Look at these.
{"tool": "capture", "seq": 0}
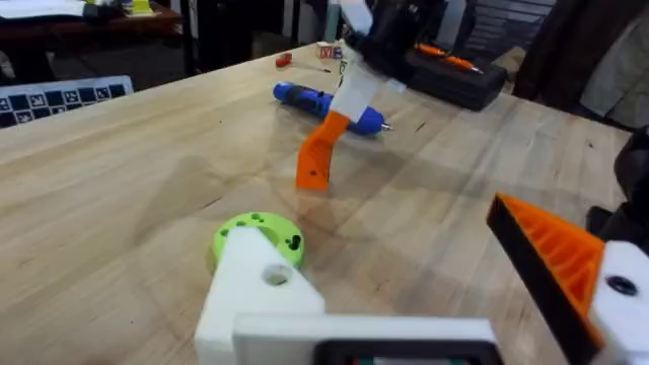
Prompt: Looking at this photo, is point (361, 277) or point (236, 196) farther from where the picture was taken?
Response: It would be point (236, 196).

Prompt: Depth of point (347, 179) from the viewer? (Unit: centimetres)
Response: Its depth is about 51cm.

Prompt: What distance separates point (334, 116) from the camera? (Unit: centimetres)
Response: I'd estimate 40cm.

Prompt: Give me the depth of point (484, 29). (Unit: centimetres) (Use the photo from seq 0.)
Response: It's 177cm away.

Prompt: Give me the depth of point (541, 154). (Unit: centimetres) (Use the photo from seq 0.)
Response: Maybe 65cm.

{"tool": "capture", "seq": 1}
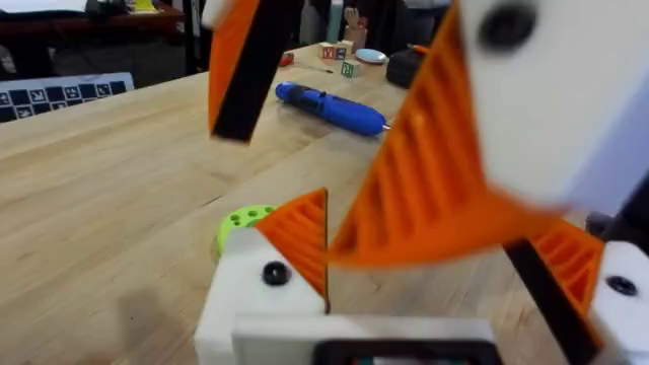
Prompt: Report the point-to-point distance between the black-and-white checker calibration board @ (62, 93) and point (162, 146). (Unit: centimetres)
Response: Looks like 111cm.

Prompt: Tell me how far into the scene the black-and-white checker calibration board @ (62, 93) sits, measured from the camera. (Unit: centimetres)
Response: 132cm, roughly.

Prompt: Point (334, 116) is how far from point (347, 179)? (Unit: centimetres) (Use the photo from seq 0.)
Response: Straight line: 13cm.

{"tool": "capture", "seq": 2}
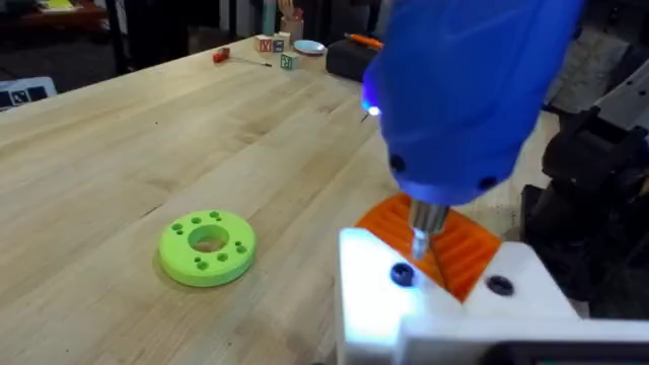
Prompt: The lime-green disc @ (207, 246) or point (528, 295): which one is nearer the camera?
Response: Looks like point (528, 295).

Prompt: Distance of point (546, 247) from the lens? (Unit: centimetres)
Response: That's 42cm.

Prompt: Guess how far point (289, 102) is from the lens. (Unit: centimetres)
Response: Maybe 69cm.

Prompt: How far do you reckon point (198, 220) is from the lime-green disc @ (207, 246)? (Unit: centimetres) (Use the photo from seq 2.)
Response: 3cm

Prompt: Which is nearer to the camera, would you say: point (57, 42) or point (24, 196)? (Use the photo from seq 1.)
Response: Closer: point (24, 196)

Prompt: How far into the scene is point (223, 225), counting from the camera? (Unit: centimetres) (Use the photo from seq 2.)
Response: Its depth is about 37cm.

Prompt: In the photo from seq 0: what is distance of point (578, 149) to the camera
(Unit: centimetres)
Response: Its depth is about 68cm.

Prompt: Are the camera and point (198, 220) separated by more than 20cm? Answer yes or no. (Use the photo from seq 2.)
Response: Yes

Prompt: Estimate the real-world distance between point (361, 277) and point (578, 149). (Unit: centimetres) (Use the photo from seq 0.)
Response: About 56cm.

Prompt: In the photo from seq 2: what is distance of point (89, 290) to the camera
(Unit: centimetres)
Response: About 32cm.

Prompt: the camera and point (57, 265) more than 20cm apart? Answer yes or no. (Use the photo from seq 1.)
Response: Yes

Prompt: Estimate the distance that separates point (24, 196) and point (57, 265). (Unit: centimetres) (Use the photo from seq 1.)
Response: I'd say 12cm.

